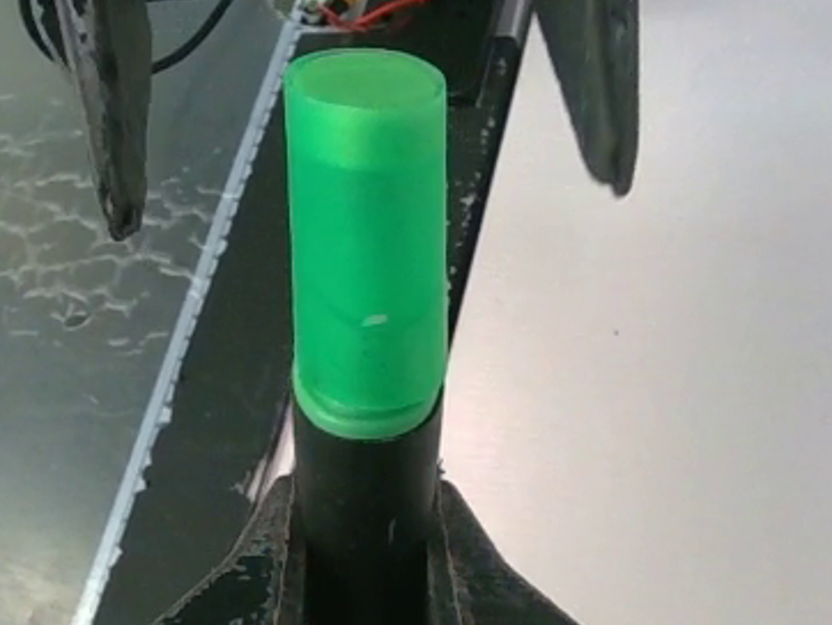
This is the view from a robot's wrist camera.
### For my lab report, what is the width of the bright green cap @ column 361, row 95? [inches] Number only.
0.6

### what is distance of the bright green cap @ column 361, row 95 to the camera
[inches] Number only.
3.4

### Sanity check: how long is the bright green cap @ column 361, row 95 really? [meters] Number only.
0.038

